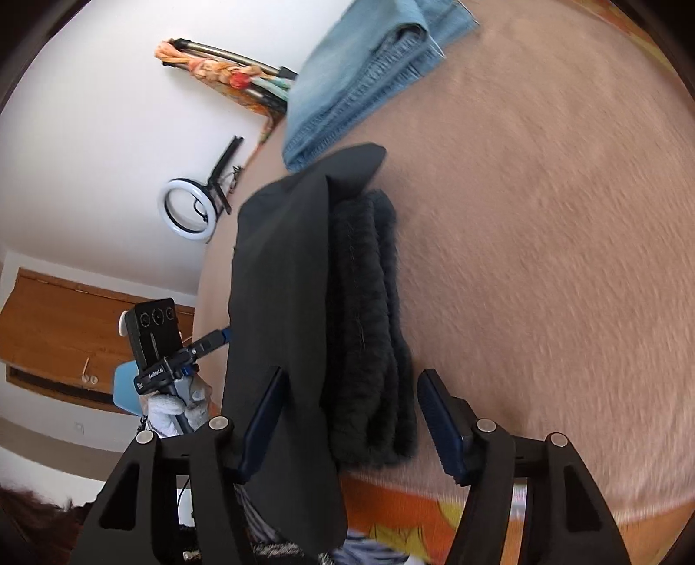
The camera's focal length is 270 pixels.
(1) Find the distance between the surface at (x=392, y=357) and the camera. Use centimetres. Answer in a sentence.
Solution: The distance between the lens and the surface at (x=392, y=357) is 12.5 cm.
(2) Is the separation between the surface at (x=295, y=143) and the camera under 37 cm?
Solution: yes
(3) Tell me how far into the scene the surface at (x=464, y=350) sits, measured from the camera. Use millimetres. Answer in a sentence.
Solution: Looking through the camera, the surface at (x=464, y=350) is about 111 mm away.
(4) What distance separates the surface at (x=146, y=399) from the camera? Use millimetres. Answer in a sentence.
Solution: The camera sees the surface at (x=146, y=399) at a depth of 285 mm.
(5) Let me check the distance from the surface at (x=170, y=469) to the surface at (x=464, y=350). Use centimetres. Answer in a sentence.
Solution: The distance from the surface at (x=170, y=469) to the surface at (x=464, y=350) is 12.3 cm.
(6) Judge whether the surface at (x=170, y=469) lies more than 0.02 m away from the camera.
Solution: yes
